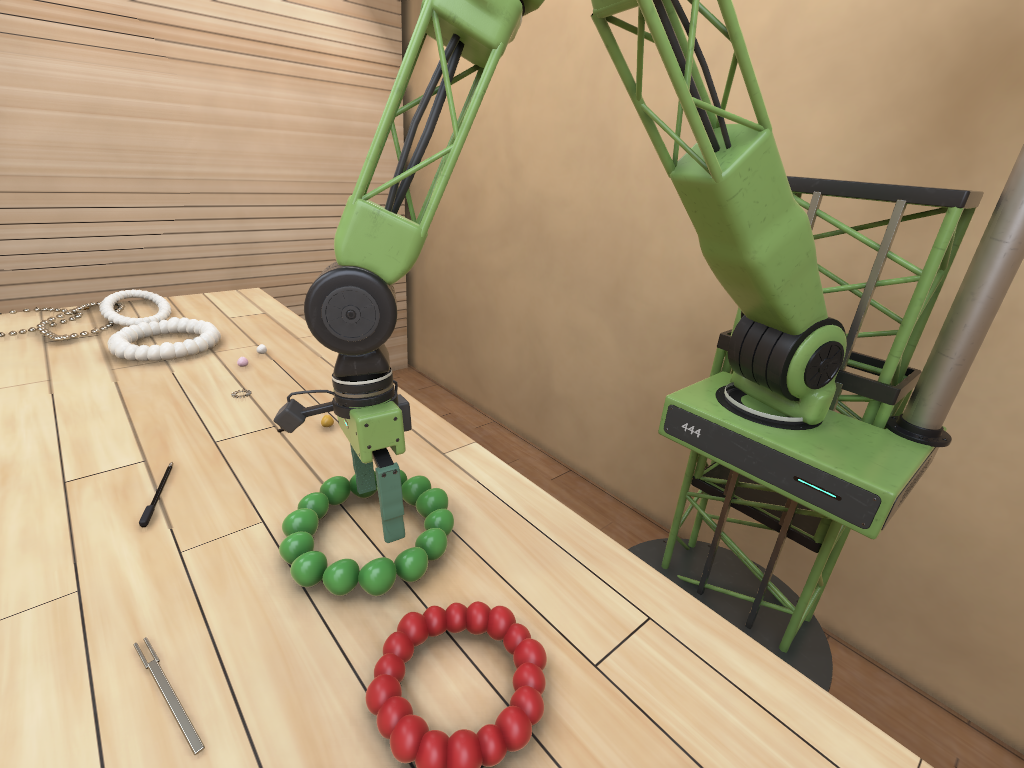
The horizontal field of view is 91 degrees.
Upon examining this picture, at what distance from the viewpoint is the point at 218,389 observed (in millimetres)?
945

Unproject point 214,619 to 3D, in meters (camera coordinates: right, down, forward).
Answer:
(-0.295, 0.234, 0.501)

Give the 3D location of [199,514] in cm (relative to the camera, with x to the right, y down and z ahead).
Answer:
(-39.4, 16.4, 63.6)

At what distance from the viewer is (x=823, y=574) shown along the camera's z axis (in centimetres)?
109.6

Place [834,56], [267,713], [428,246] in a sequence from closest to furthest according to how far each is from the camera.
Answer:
[267,713]
[834,56]
[428,246]

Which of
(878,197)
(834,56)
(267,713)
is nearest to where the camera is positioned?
(267,713)

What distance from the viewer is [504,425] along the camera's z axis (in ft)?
7.88

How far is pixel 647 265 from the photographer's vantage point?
1621 millimetres

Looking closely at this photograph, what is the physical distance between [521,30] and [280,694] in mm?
2050

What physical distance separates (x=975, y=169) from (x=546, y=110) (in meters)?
1.24

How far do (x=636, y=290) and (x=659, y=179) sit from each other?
1.128ft

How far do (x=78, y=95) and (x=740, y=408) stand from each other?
87.86 inches

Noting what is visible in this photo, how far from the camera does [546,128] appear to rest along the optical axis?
180.5cm

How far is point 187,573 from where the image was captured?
55.0cm

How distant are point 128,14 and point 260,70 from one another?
0.41m

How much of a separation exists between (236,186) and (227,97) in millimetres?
320

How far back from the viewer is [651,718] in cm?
44.2

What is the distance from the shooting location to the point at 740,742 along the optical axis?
42.9cm

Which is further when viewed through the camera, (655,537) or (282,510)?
(655,537)

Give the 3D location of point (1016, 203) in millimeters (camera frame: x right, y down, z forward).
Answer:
(670, -240, 669)

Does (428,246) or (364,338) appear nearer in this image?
(364,338)

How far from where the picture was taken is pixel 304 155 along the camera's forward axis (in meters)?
2.18
